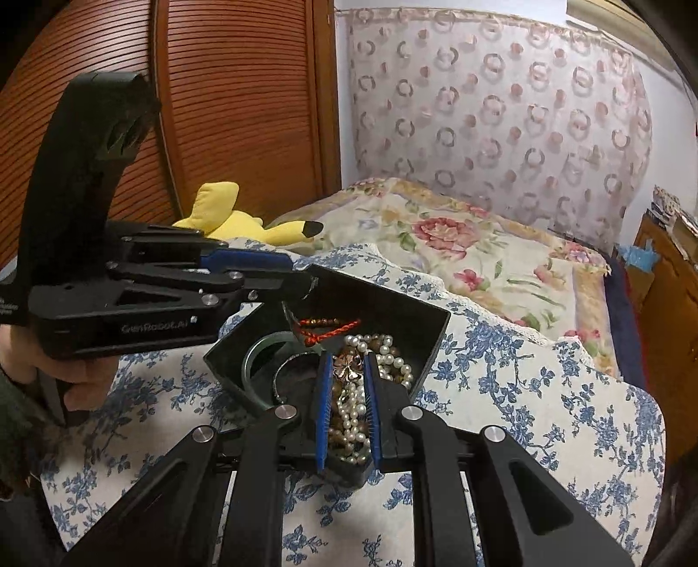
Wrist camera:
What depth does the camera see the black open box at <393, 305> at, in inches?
Approx. 8.2 in
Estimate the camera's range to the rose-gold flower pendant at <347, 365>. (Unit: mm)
Approx. 190 mm
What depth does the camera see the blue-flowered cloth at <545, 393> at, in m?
Approx. 0.177 m
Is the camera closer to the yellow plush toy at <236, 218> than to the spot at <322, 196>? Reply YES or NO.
YES
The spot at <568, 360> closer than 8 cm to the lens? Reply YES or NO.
NO
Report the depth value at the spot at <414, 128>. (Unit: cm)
Approx. 166.9 cm
